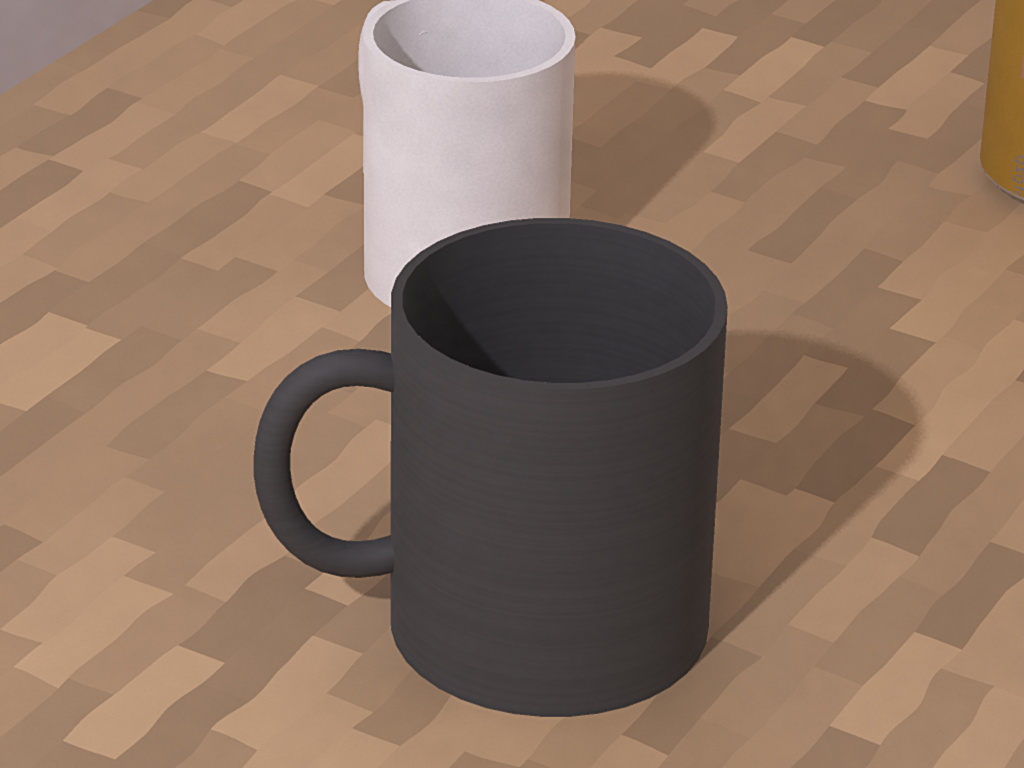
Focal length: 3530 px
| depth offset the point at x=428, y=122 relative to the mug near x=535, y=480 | 17.5 centimeters |
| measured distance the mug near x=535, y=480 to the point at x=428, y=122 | 20.6 centimeters |
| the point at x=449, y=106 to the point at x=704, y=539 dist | 19.3 centimeters |
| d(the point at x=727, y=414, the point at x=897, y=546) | 8.2 centimeters |
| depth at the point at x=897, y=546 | 100.8 centimeters |
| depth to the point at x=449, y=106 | 106.8 centimeters |
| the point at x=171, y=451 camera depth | 104.3 centimeters |
